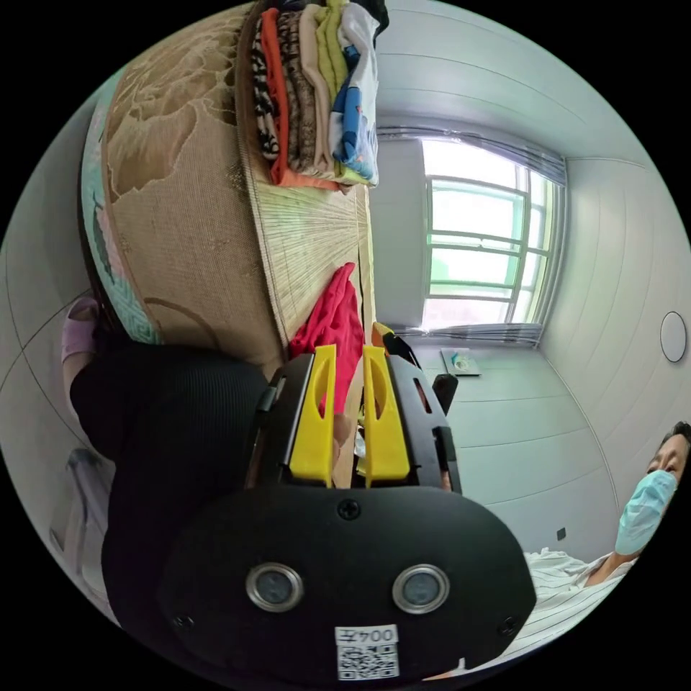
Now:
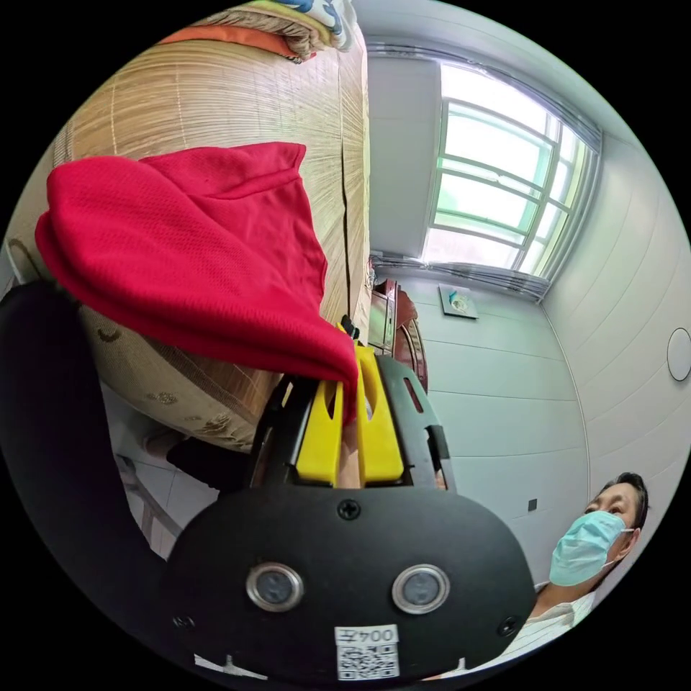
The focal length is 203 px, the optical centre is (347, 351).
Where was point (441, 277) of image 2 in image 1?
[442, 342]
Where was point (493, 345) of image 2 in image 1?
[499, 397]
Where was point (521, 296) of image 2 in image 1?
[518, 345]
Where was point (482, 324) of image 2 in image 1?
[486, 379]
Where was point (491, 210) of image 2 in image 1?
[479, 272]
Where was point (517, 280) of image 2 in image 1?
[512, 331]
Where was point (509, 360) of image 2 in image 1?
[516, 408]
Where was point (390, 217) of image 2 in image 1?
[391, 293]
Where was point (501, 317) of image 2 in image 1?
[502, 368]
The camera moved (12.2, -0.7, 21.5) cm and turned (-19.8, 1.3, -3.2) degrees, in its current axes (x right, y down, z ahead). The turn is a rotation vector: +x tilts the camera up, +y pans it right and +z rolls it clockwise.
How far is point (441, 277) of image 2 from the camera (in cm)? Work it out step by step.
Same point in image 1: (442, 342)
Lens distortion: too large to triangulate
Depth: about 349.0 cm
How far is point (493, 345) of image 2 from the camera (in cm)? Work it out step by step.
Same point in image 1: (499, 397)
Lens distortion: too large to triangulate
Depth: about 272.4 cm
